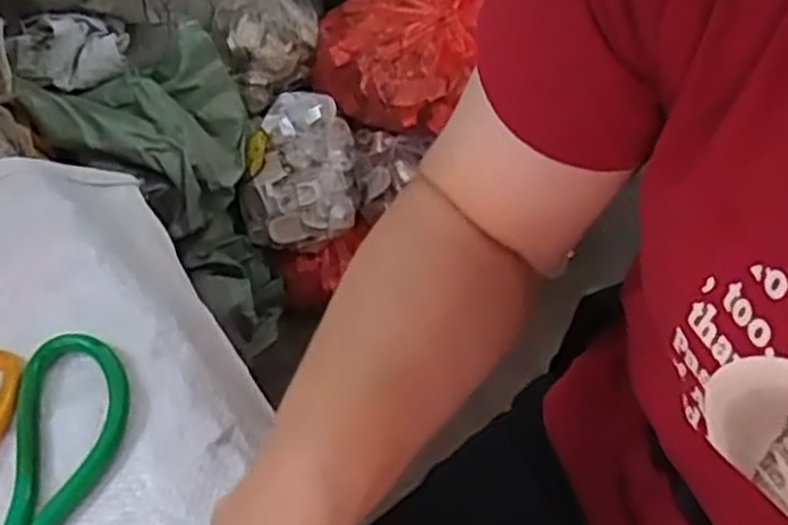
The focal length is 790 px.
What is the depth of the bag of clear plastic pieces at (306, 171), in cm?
119.6
